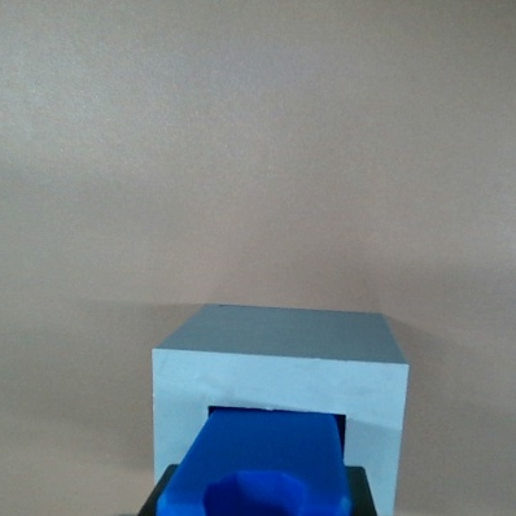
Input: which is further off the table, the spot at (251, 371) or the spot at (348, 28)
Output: spot at (251, 371)
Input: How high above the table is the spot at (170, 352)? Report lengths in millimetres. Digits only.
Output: 80
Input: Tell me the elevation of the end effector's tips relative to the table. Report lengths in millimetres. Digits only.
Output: 103
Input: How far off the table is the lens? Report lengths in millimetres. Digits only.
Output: 242
